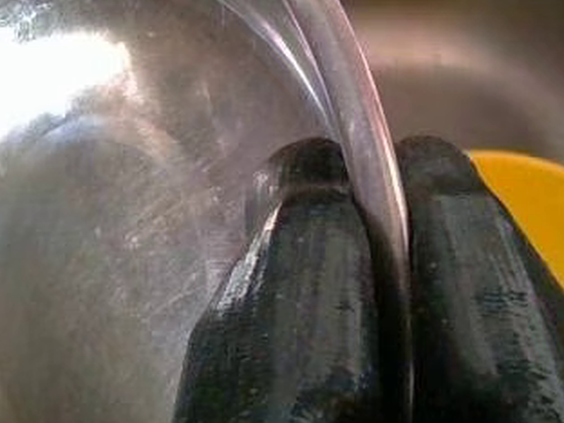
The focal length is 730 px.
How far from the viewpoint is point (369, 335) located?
2.52 inches

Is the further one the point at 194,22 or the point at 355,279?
the point at 194,22

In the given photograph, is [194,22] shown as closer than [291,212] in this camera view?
No

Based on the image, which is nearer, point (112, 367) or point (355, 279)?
point (355, 279)

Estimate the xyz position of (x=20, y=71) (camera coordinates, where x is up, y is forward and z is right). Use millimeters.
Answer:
(31, 159, -59)

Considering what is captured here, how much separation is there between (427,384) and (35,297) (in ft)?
0.365

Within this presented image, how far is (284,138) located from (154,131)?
3.4cm

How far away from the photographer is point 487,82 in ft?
0.993

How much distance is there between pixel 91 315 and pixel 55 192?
0.093ft

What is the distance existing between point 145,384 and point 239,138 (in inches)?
1.91

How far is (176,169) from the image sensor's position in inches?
5.26

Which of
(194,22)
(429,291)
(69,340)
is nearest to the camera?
(429,291)

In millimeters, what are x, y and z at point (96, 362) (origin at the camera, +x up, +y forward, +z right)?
(-29, 143, -36)

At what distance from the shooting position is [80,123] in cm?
15.0

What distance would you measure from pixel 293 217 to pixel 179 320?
64mm

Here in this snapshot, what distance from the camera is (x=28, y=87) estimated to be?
159 millimetres

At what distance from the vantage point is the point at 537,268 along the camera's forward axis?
67 millimetres

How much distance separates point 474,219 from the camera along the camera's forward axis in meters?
0.070

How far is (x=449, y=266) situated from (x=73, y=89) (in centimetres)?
10.8

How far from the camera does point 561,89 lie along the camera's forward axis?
29.1 centimetres

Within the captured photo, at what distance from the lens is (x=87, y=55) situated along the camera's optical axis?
148 mm

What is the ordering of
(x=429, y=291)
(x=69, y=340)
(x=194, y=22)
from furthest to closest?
(x=69, y=340) > (x=194, y=22) > (x=429, y=291)

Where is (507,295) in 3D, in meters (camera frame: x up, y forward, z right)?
(-0.007, 0.063, 0.020)
